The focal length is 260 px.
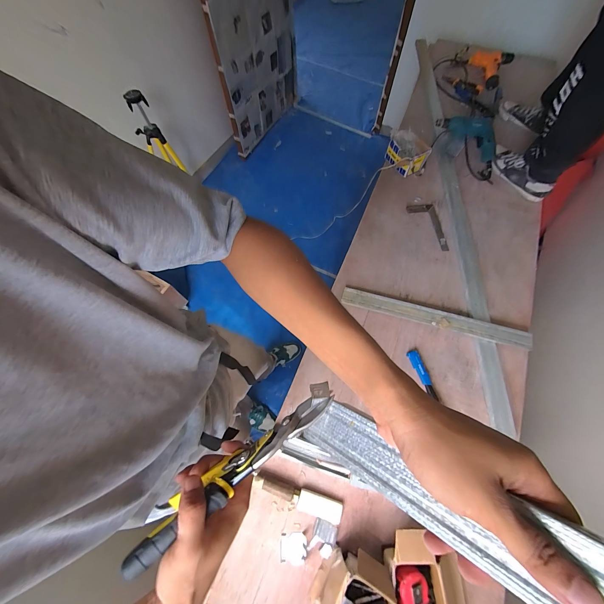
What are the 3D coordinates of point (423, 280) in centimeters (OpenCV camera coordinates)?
(40.4, -7.0, 86.2)

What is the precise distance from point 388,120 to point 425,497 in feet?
8.003

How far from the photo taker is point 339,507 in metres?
0.616

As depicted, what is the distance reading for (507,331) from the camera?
0.748 meters

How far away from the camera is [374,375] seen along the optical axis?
192 mm

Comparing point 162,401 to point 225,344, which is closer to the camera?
point 162,401

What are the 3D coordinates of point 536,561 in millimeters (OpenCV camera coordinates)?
(126, 139, 139)

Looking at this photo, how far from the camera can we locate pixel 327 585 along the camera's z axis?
1.769 ft

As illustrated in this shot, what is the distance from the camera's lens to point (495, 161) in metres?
1.015

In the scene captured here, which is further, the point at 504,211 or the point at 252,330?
the point at 252,330

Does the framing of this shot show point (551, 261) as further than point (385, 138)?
No

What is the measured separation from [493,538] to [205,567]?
23.6 cm

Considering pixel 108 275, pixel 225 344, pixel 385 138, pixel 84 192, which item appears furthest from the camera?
pixel 385 138

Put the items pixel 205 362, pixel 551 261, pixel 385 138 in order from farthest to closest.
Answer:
pixel 385 138
pixel 551 261
pixel 205 362

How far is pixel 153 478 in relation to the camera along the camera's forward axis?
334 millimetres

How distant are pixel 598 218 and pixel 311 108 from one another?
225.6 cm

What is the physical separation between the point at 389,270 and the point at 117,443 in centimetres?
82.0

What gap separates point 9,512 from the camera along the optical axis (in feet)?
0.634

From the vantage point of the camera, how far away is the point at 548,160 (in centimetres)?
89.7

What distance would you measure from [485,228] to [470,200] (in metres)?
0.128

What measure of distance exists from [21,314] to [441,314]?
2.795 ft

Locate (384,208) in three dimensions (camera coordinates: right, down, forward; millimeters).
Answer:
(305, -344, 958)

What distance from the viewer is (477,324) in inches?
29.84
